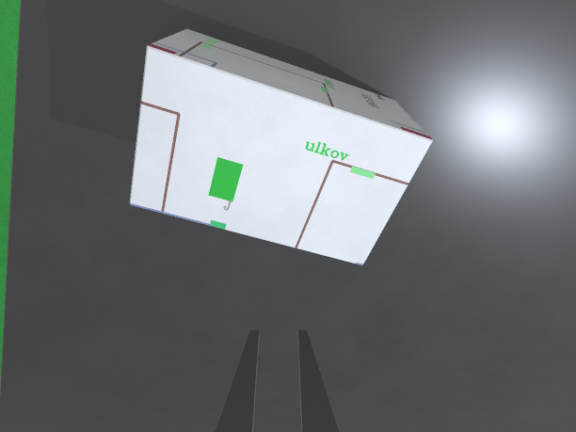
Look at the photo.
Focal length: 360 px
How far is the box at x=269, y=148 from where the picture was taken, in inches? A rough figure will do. 8 in
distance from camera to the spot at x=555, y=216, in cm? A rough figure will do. 31 cm
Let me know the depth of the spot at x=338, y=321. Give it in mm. 379 mm
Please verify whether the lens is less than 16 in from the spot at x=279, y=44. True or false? True
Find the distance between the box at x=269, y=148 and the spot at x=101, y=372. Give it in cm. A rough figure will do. 38 cm
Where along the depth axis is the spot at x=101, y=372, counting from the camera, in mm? 424 mm
